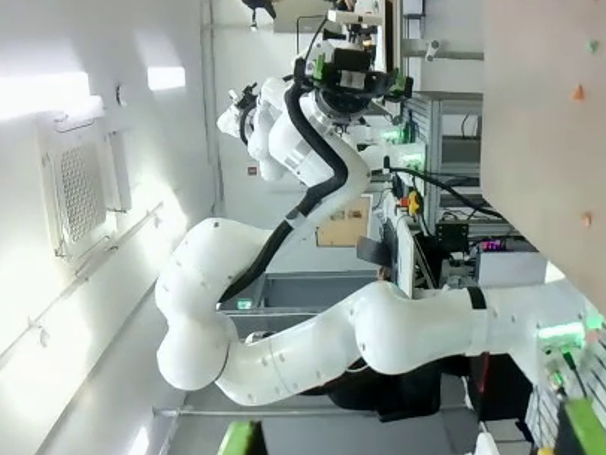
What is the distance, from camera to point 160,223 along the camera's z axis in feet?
13.773

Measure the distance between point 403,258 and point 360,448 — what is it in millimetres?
2095

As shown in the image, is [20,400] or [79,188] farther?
[79,188]

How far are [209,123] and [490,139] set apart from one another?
5059mm

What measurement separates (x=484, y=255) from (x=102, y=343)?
2192 mm

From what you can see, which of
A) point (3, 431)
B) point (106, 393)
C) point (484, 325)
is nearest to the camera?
point (484, 325)

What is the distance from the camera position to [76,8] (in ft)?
9.314

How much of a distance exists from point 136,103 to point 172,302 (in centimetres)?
329.1

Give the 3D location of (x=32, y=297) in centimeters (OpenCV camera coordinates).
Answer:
(-129.6, 31.3, 235.8)

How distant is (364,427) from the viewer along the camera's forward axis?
4108mm

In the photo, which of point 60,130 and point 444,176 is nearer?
point 444,176

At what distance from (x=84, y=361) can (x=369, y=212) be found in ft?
6.050

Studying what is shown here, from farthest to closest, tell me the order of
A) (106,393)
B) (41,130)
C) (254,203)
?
(254,203)
(106,393)
(41,130)

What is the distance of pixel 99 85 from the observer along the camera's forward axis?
3.184m

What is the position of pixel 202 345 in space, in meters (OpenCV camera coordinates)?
(-0.163, 0.187, 0.845)

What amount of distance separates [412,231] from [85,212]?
72.44 inches

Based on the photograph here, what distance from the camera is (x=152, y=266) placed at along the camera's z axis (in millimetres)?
4001

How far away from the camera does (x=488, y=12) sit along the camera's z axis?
0.863m

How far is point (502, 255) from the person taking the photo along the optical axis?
7.289 feet

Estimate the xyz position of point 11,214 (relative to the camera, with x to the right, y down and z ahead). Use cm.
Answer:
(-132.8, -8.0, 223.0)

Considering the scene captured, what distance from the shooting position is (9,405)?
2039 mm

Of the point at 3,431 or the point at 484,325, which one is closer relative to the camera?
the point at 484,325

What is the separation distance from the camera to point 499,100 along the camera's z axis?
85.4 centimetres
